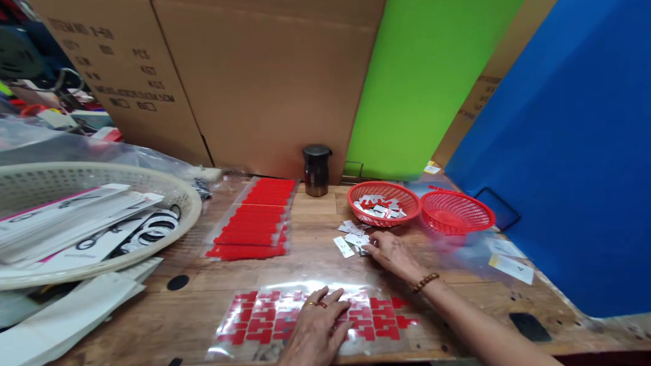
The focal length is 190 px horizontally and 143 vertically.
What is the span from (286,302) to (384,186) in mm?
434

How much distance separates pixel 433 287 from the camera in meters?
0.26

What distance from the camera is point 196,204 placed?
436 mm

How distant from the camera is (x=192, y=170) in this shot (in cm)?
64.1

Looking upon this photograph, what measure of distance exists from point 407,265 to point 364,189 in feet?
1.00

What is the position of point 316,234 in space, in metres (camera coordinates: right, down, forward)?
(-0.022, 0.166, 0.463)

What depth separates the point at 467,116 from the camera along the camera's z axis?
69.6 centimetres

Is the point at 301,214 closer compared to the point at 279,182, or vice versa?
the point at 301,214

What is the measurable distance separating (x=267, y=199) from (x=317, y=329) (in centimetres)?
40.5

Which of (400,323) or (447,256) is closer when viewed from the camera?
(400,323)

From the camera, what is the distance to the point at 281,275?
366 millimetres

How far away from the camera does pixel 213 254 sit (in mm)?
406

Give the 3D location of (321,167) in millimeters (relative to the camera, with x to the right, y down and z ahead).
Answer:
(-11, -57, 542)

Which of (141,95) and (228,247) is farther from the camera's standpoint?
(141,95)

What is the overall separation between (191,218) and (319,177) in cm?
32.3

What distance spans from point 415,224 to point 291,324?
0.39m

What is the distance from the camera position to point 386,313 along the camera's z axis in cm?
30.3

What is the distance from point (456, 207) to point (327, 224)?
383mm

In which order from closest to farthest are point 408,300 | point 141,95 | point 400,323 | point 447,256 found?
point 400,323 → point 408,300 → point 447,256 → point 141,95

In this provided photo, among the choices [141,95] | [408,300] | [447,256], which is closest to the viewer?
[408,300]

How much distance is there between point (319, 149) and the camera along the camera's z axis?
503mm

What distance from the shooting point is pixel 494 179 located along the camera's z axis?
0.51 m

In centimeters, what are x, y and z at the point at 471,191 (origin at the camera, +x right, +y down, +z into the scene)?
(47.8, 3.8, 60.4)
